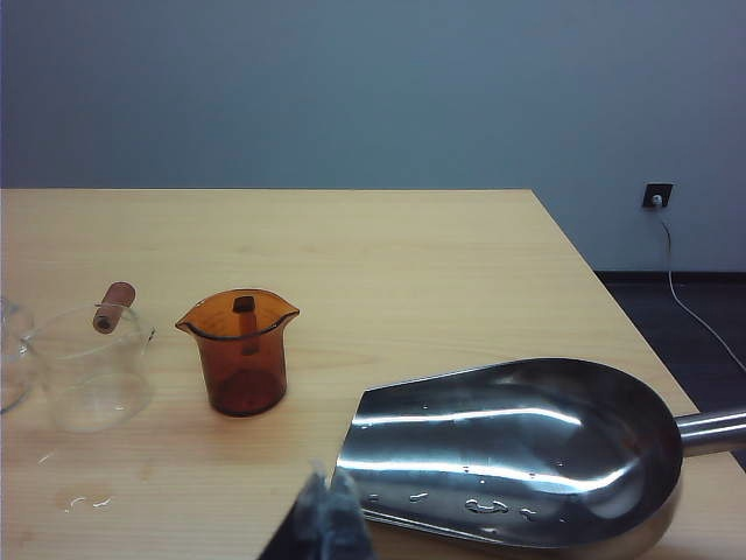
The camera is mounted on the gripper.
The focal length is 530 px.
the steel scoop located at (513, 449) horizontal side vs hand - right
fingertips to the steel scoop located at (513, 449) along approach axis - 13.0 cm
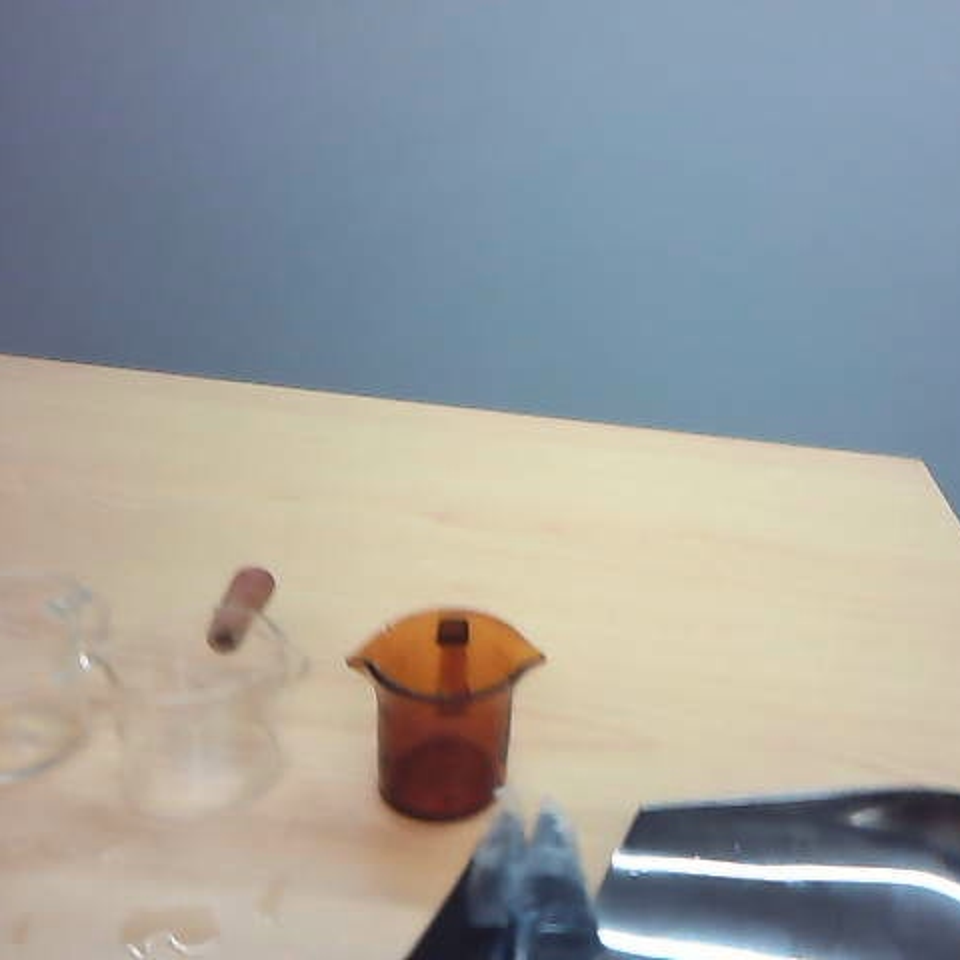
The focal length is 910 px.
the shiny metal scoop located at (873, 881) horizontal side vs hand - right
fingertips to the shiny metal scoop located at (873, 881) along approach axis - 12.6 cm
